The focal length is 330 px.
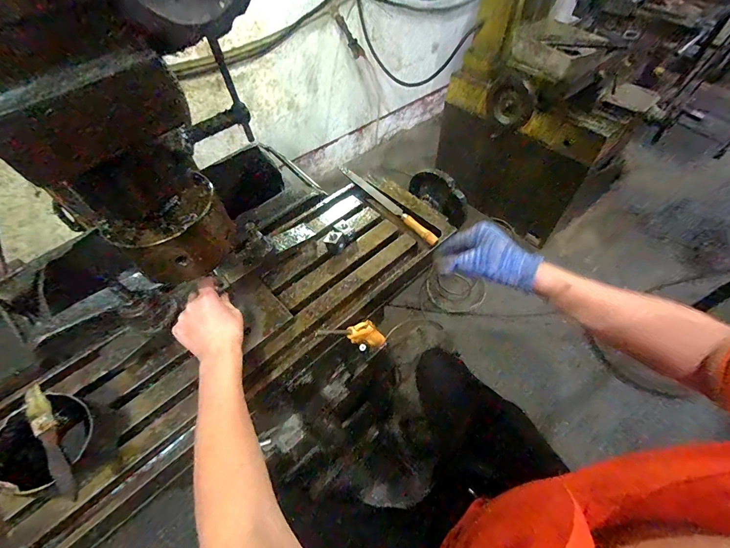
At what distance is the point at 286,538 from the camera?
0.269m

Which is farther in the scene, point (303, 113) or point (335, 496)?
point (303, 113)

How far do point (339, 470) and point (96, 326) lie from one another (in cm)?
46.8

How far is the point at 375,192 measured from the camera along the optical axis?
683 millimetres

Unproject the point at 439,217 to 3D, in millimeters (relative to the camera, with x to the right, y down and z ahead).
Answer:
(143, -109, 637)

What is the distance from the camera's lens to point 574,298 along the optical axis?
0.393 metres

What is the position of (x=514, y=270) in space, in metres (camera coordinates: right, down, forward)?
(0.182, -0.004, 0.402)

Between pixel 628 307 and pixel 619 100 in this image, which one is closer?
pixel 628 307

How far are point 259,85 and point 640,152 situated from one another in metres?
1.733

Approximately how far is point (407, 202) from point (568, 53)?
2.574ft

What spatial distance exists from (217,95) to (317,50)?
1.833ft

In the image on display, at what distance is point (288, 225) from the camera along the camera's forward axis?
65.7 centimetres

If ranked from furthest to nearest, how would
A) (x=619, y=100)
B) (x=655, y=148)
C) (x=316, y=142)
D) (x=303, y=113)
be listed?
(x=316, y=142)
(x=303, y=113)
(x=655, y=148)
(x=619, y=100)

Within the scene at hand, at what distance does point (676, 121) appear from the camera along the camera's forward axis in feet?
4.004

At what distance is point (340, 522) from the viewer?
53.3 cm

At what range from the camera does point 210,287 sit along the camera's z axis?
0.440m

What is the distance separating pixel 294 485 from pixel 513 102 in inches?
49.73

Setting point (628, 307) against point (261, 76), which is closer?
point (628, 307)

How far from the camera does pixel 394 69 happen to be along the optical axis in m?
2.078

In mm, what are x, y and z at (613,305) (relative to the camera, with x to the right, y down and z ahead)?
(285, 36, 380)

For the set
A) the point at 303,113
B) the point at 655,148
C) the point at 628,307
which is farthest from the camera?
the point at 303,113

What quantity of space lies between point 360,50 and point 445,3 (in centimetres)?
75.3

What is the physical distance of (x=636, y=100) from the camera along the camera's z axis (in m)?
1.250
